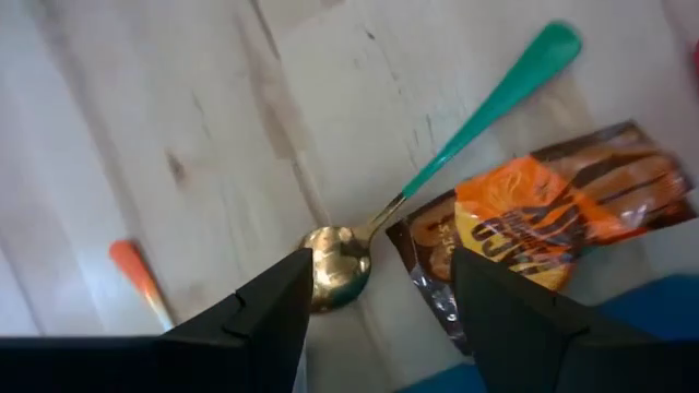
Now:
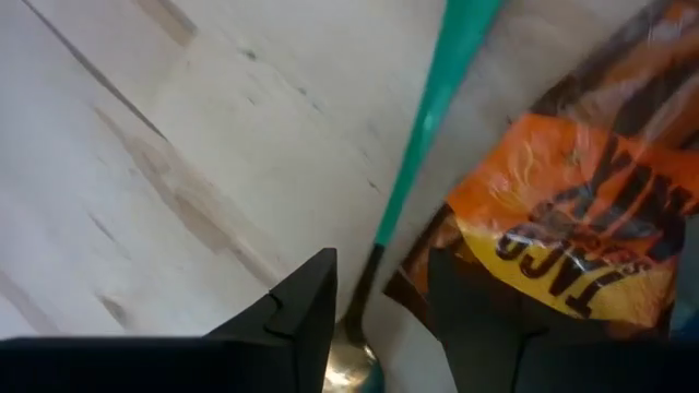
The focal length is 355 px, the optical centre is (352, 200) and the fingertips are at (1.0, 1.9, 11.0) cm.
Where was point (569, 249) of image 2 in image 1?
[516, 245]
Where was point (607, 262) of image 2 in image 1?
[534, 259]
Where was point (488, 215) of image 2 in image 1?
[477, 207]
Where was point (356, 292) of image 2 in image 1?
[375, 219]
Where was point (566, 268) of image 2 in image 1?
[508, 256]
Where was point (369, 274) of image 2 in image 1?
[386, 211]
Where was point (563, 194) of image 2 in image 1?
[528, 209]
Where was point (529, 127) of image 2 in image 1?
[525, 163]
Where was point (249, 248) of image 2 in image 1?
[305, 167]
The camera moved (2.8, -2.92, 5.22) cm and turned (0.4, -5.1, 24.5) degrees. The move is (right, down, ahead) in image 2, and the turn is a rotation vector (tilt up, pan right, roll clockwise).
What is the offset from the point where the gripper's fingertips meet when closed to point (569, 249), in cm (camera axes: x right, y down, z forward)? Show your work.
Match in image 1: (516, 245)
Lens distortion: small
Without the rotation = (516, 245) rotated by (-0.4, 5.1, -24.5) degrees = (560, 167)
Shift in y = 167 - 249 = -82 px
Pixels from centre = 167 - 200 = -33 px
Depth = (focal length * move down - pixels from centre * move ahead) / shift = (355 * (-2.92) - (-33) * 5.22) / (-82) = (-1036.6 - (-172.26)) / (-82) = -864.34 / (-82) = 10.5 cm
Right of the camera = (x - centre x) * depth / focal length = (569 - 352) * 10.5 / 355 = 6.4 cm
Down from the camera = (y - centre y) * depth / focal length = (249 - 200) * 10.5 / 355 = 1.4 cm
From the fingertips = (right, down, depth) - fingertips = (6.4, 1.4, 10.5) - (1.0, 1.9, 11.0) = (5.4, -0.5, -0.5) cm
Would the fingertips close on that exact spot? no
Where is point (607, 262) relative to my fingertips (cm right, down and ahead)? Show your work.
Match in image 1: (534, 259)
Lens distortion: small
Without the rotation = (534, 259) rotated by (-0.4, 5.1, -24.5) degrees = (584, 173)
Shift in y = 173 - 262 = -89 px
Pixels from centre = 173 - 200 = -27 px
Depth = (focal length * move down - pixels from centre * move ahead) / shift = (355 * (-2.92) - (-27) * 5.22) / (-89) = (-1036.6 - (-140.94)) / (-89) = -895.66 / (-89) = 10.1 cm
Right of the camera = (x - centre x) * depth / focal length = (607 - 352) * 10.1 / 355 = 7.3 cm
Down from the camera = (y - centre y) * depth / focal length = (262 - 200) * 10.1 / 355 = 1.8 cm
From the fingertips = (right, down, depth) - fingertips = (7.3, 1.8, 10.1) - (1.0, 1.9, 11.0) = (6.3, -0.1, -0.9) cm
Would the fingertips close on that exact spot? no
